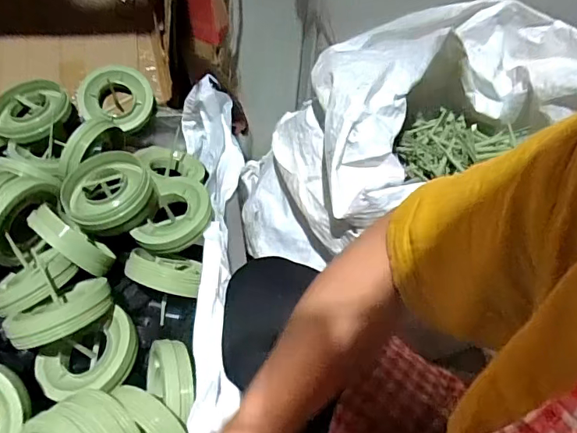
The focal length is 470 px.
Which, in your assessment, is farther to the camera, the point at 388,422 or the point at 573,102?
the point at 573,102

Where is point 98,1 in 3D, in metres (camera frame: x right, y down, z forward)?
(-0.394, -0.445, 0.936)

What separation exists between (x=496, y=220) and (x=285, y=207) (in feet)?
1.67

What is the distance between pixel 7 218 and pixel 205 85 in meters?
0.38

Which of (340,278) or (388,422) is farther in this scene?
(388,422)

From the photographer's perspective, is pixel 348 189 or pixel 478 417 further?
pixel 348 189

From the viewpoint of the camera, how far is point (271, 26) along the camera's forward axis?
0.83 meters

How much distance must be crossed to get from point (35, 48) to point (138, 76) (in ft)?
0.68

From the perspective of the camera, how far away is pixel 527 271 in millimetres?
250

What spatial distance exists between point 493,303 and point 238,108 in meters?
0.64

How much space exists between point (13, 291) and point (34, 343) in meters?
0.10

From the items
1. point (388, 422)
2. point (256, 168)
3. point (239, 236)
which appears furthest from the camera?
point (256, 168)

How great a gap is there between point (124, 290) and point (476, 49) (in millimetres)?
687

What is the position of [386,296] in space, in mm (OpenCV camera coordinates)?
(69, 57, 349)

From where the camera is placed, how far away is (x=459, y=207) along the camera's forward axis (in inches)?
11.55

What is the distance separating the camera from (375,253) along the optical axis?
0.36m

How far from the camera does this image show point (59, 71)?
893mm

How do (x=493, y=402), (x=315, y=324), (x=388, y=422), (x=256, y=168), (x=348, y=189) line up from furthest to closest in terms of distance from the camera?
(x=256, y=168) > (x=348, y=189) > (x=388, y=422) > (x=315, y=324) > (x=493, y=402)

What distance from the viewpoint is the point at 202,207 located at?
0.72m

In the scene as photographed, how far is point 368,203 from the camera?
543 millimetres

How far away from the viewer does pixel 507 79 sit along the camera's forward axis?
0.83 metres

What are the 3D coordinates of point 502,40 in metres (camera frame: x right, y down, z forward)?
(0.348, -0.289, 0.787)

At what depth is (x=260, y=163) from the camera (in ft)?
3.13
